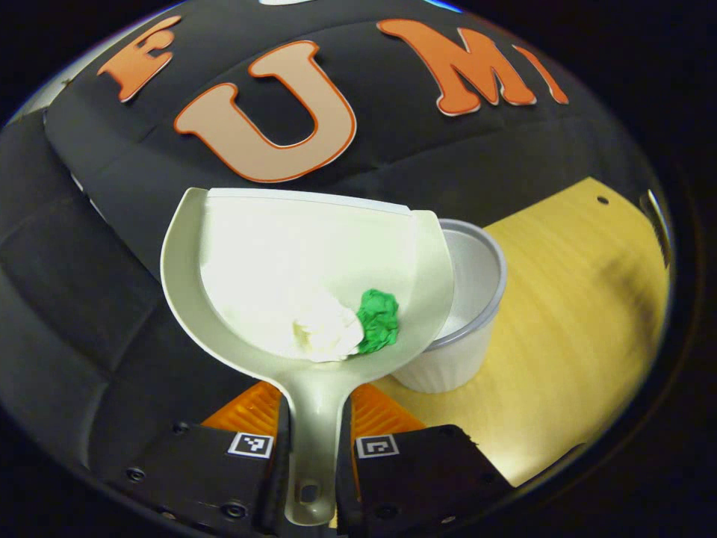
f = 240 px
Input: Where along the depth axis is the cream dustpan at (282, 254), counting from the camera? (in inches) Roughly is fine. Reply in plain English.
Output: The z-distance from the camera to the cream dustpan at (282, 254) is 6 in.
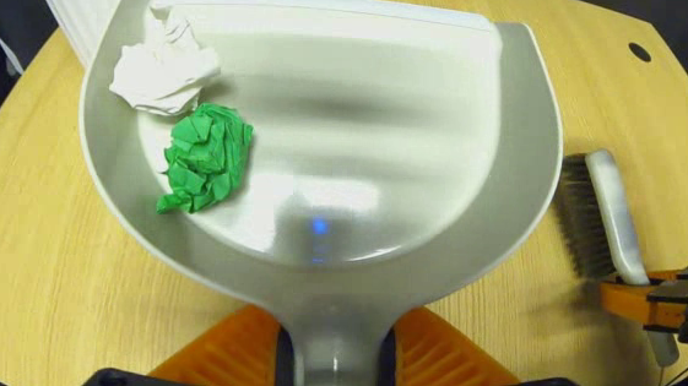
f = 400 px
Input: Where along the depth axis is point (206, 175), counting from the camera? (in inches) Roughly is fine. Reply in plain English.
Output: The z-distance from the camera to point (206, 175) is 6 in.
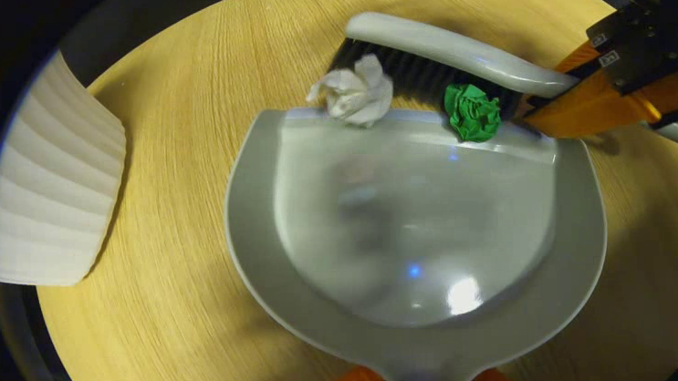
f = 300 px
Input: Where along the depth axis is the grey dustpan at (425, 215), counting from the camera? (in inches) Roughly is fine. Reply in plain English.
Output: The z-distance from the camera to the grey dustpan at (425, 215) is 6 in.
